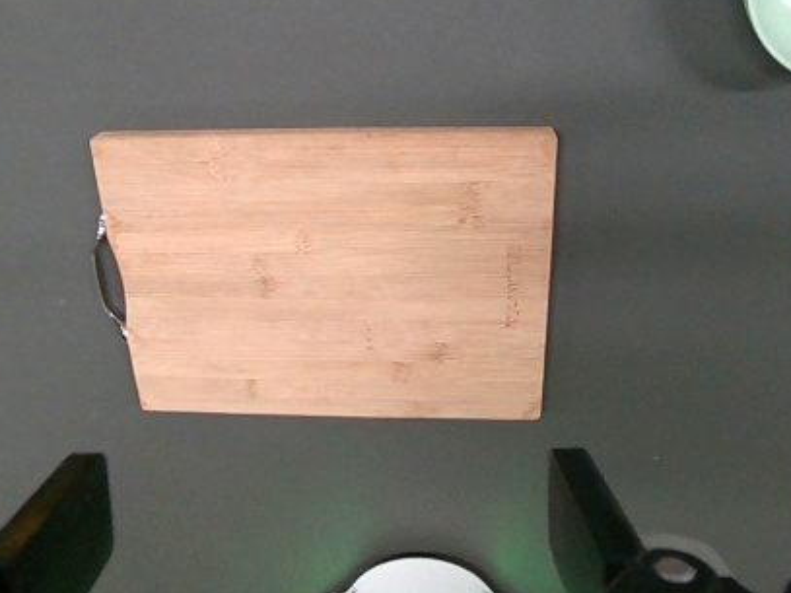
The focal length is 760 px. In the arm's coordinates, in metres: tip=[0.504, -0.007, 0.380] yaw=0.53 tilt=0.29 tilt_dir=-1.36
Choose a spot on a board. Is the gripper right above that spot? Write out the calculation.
Board: pixel (319, 273)
Going straight down, the gripper lands at: (414, 104)
Error right in the picture ≈ -0.072 m
Error up in the picture ≈ -0.126 m
Picture right, in the arm's axes = (cos(yaw), sin(yaw)) = (cos(0.53), sin(0.53)) = (0.863, 0.506)
Picture up, in the arm's axes = (-sin(yaw), cos(yaw)) = (-0.506, 0.863)
Move = error right · picture right + error up · picture up = -0.072 · (0.863, 0.506) + (-0.126) · (-0.506, 0.863) = (0.002, -0.145) m
New position = tip + move = (0.504, -0.007) + (0.002, -0.145) = (0.506, -0.152) m
Distance to move = √(0.002² + (-0.145)²) = 0.145 m
Lined up (within 0.02 m)? 0.145 ≥ 0.02, so no
